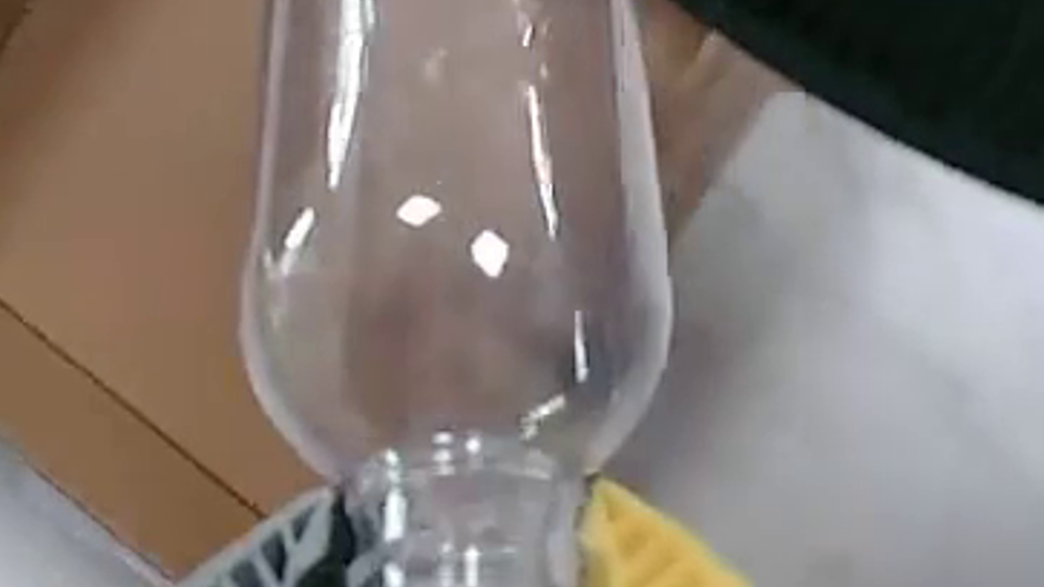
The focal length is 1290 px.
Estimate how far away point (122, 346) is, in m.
0.283
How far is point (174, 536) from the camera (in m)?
0.238
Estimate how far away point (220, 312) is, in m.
0.280
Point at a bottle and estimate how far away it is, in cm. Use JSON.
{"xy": [455, 300], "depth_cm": 11.3}
